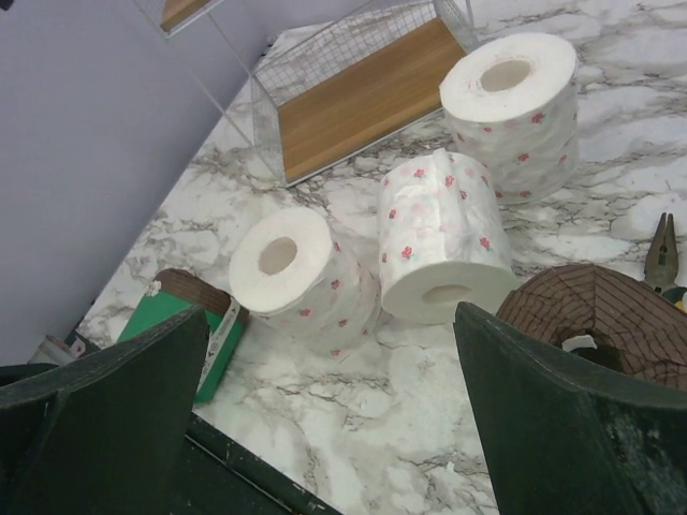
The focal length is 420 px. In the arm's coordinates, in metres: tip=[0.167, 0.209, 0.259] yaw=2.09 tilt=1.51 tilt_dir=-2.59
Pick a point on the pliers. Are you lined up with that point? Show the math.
Pliers: at (661, 263)
Spot straight below the gripper: (480, 449)
Offset right in the picture ≈ 0.166 m
Offset up in the picture ≈ 0.116 m
Picture right, in the arm's axes = (cos(yaw), sin(yaw)) = (cos(2.09), sin(2.09)) = (-0.496, 0.868)
Picture up, in the arm's axes = (-sin(yaw), cos(yaw)) = (-0.868, -0.496)
Move = offset right × picture right + offset up × picture up = 0.166 × (-0.496, 0.868) + 0.116 × (-0.868, -0.496) = (-0.183, 0.087) m
Goal = tip + move = (0.167, 0.209) + (-0.183, 0.087) = (-0.016, 0.296) m
Length of the move = √((-0.183)² + 0.087²) = 0.203 m
Lined up (within 0.02 m)? 0.203 ≥ 0.02, so no
